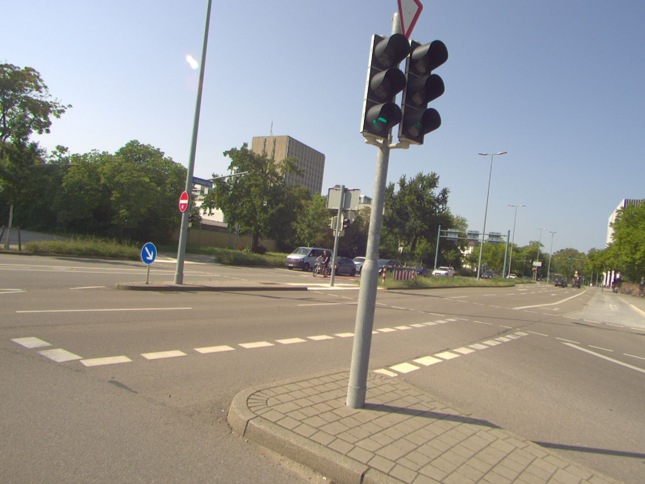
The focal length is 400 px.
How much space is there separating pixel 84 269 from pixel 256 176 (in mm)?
31430

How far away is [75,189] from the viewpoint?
2859 centimetres

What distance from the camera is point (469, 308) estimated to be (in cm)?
1449

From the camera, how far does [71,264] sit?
1743cm

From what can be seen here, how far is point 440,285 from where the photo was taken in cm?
2559

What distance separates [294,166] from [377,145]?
4394cm

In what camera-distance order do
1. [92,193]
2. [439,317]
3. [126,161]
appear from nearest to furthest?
[439,317] < [92,193] < [126,161]

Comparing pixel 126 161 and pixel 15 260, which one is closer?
pixel 15 260

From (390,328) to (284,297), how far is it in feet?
16.5

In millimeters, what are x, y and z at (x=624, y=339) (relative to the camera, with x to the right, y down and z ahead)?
(8516, 2647, 10774)

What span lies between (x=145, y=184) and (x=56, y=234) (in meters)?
12.4

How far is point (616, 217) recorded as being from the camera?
183ft

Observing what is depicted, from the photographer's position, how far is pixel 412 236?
77.8m

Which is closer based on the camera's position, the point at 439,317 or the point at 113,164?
the point at 439,317

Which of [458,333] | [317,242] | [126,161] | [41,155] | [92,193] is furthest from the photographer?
[317,242]

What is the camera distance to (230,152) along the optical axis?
4691 cm

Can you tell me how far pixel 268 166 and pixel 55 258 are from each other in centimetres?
3041

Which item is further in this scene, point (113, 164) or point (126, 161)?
point (126, 161)

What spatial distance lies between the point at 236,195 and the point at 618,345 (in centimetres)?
3842

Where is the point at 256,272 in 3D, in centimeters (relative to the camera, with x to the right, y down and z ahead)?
(-413, 182, 2520)

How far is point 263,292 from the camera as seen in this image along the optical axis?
1335 centimetres

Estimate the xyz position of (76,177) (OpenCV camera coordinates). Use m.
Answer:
(-17.06, -4.30, 28.64)

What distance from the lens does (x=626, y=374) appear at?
6862mm
